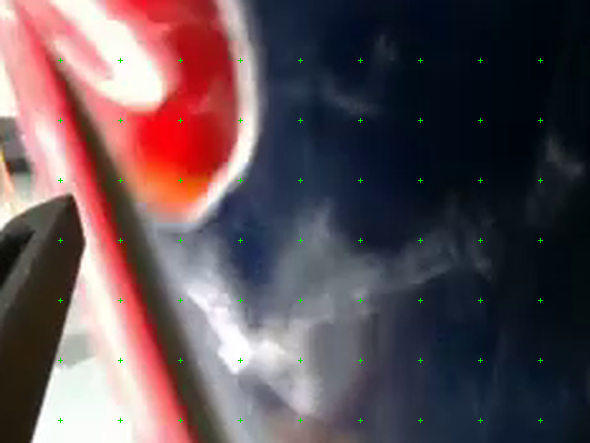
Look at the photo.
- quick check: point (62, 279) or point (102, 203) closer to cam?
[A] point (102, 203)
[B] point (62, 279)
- B
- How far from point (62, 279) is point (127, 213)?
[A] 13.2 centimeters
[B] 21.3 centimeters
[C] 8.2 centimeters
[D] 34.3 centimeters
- A
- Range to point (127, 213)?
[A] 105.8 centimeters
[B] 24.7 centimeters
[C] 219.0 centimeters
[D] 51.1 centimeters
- B
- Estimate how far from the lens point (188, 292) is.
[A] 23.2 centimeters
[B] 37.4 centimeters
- A
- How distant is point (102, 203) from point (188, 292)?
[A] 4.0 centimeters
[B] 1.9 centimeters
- A
